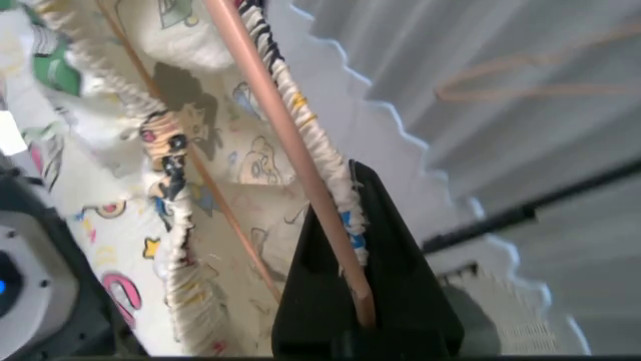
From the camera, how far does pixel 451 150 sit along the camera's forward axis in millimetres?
1244

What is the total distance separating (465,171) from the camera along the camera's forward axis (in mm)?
1293

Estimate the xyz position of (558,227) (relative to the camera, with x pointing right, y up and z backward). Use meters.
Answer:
(0.861, -0.170, -1.124)

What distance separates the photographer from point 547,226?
1.151 m

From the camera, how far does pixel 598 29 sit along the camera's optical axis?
78.3 cm

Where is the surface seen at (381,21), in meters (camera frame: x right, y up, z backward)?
(0.260, 0.622, -1.272)

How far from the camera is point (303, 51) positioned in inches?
58.40

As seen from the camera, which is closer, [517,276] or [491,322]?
[491,322]

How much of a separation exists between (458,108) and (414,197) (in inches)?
15.04

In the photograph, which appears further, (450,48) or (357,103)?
(357,103)

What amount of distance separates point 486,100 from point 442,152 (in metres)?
0.262

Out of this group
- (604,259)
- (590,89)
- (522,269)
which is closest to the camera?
(590,89)

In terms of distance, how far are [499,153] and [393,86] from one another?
0.509m

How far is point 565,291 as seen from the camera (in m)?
1.211

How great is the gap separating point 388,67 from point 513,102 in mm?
509

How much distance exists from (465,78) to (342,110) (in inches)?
19.75

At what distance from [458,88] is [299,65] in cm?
67.4

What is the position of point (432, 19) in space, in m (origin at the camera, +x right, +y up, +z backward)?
(0.402, 0.549, -1.104)

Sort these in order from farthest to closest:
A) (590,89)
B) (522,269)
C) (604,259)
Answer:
1. (522,269)
2. (604,259)
3. (590,89)

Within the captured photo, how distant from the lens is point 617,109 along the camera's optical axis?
0.825m

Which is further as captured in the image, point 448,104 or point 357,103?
point 357,103

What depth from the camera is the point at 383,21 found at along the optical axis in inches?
49.82

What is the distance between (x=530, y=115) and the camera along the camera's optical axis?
100.6 cm
